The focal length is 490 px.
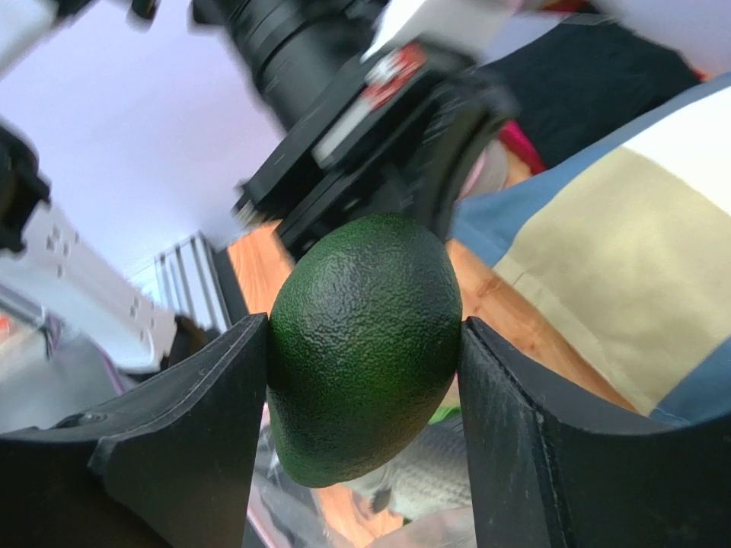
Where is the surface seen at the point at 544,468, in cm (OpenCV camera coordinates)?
(2.6, 2.9, 7.2)

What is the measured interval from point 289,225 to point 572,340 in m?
0.345

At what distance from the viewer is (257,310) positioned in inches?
27.55

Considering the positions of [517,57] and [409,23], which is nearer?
[409,23]

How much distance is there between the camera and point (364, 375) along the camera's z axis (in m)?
0.131

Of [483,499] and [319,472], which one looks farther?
[319,472]

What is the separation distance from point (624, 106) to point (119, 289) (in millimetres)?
613

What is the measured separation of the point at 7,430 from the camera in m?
0.731

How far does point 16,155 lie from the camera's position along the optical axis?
347mm

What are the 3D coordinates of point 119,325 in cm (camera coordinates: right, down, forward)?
(-22.5, 4.7, 44.3)

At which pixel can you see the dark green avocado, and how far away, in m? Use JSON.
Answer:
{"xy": [365, 343], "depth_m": 0.131}

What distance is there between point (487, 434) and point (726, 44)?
719 mm

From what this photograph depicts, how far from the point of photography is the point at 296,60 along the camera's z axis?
0.602 ft

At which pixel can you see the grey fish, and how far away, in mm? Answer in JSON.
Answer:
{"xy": [451, 468], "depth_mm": 299}

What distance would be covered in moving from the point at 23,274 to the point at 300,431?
13.24 inches

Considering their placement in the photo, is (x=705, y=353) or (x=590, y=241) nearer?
(x=705, y=353)

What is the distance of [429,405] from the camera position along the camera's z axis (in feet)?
0.460

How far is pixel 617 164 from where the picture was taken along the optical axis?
44.7cm

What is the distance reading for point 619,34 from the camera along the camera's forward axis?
27.52 inches
